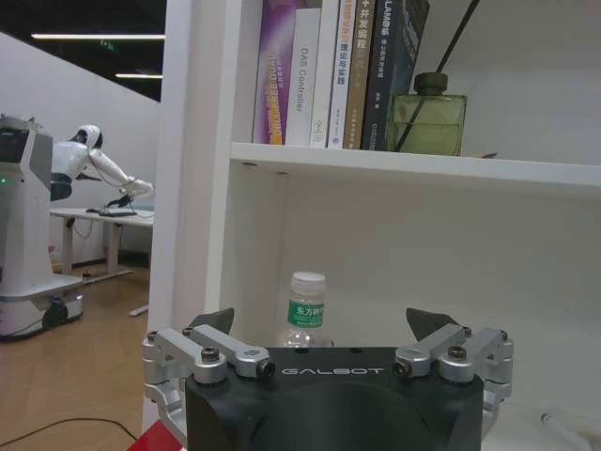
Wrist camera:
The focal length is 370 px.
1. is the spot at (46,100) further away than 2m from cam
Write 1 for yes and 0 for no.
1
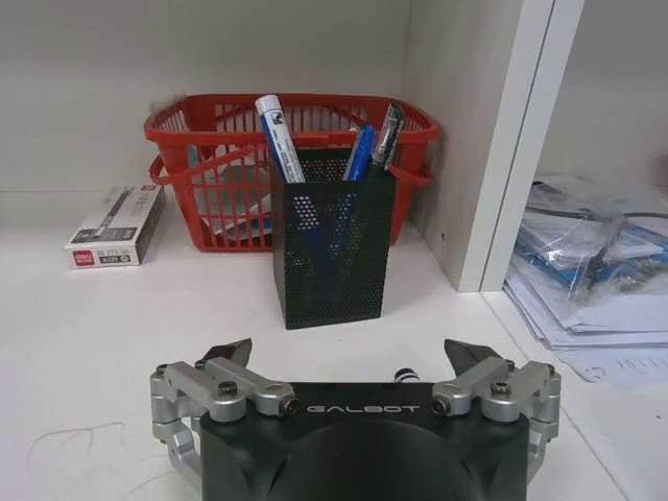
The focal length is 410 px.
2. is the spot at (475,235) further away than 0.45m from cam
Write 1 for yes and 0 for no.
0
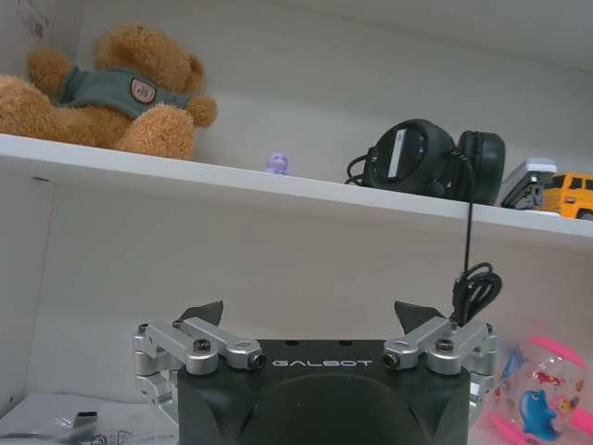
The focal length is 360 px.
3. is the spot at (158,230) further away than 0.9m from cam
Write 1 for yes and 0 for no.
0
